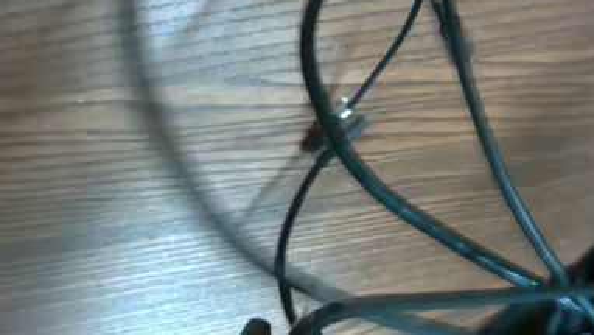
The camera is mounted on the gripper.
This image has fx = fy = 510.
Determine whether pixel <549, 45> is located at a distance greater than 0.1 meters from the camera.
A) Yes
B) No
A

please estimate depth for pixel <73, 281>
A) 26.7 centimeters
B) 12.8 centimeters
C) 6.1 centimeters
A

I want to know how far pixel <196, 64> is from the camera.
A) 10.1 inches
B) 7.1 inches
A

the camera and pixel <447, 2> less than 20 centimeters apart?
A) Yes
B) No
B

